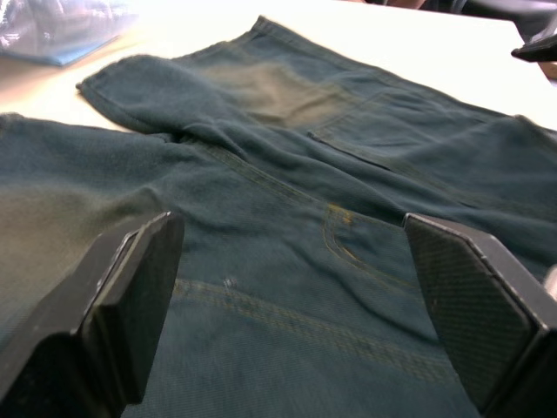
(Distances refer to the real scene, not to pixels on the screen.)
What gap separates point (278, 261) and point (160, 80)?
26.6 cm

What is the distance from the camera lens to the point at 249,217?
24.8cm

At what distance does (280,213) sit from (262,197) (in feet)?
0.066

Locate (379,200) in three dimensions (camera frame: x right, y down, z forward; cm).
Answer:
(7.8, -0.5, 26.2)

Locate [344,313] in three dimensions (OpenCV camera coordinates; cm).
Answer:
(3.9, 6.3, 20.0)

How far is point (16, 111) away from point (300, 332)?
34.9 cm

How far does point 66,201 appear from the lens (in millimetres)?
247

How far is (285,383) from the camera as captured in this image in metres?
0.171

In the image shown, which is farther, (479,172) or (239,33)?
(239,33)

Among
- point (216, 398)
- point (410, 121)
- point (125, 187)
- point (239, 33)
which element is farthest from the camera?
point (239, 33)

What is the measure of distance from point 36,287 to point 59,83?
28.3 centimetres

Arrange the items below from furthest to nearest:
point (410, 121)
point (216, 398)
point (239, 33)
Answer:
1. point (239, 33)
2. point (410, 121)
3. point (216, 398)

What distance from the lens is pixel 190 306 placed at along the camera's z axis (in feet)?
0.644

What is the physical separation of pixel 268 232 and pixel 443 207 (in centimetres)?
12.9

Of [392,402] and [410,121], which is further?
[410,121]

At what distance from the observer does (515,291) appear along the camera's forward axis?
0.061 metres

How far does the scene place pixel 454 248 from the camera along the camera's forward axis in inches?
3.00

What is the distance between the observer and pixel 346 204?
26.4 centimetres

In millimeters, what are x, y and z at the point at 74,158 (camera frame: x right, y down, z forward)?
(-168, -40, 283)

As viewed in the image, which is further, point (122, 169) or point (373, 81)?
point (373, 81)

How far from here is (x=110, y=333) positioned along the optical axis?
2.39 inches

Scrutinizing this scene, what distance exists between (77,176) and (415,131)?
32.1 centimetres

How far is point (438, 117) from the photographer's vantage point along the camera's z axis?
376 millimetres
